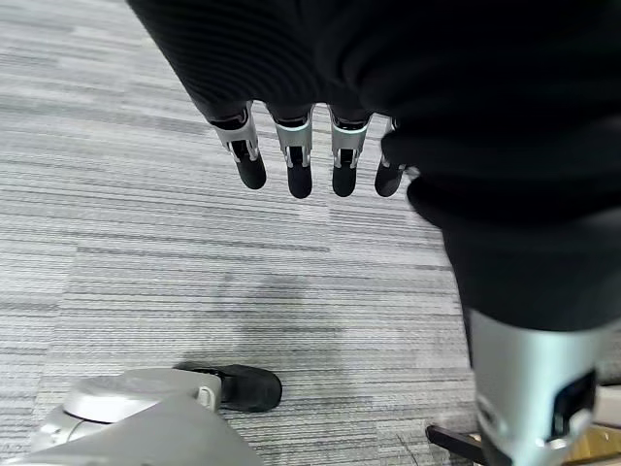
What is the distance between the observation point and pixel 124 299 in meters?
0.532

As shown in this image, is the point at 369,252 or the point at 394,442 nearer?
the point at 394,442

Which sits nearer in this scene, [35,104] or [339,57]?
[339,57]

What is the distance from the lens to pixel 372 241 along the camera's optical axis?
0.674m

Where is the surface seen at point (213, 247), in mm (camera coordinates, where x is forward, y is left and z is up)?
(593, 202, 7)

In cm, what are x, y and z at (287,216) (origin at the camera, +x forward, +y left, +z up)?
(64.7, 6.3, 7.2)

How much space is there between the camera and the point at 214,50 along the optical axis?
0.244 feet

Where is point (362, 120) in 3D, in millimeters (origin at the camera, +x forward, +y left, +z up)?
(145, -22, 62)

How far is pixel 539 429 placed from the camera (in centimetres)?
7.3

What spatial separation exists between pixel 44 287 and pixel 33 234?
102 millimetres

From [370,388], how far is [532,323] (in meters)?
0.568

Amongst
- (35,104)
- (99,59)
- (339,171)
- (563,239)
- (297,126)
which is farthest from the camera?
(99,59)

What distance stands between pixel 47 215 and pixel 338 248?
21.47 inches

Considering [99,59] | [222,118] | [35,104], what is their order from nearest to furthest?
[222,118]
[35,104]
[99,59]

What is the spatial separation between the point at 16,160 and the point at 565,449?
0.827 metres

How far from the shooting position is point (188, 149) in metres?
0.648

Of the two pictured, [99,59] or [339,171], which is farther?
[99,59]

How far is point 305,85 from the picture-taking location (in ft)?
0.278

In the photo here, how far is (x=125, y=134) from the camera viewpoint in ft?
2.066

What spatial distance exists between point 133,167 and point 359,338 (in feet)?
1.852

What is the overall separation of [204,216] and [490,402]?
604 mm

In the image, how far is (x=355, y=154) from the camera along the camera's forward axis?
0.567 feet

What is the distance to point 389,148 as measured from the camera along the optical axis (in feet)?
0.228
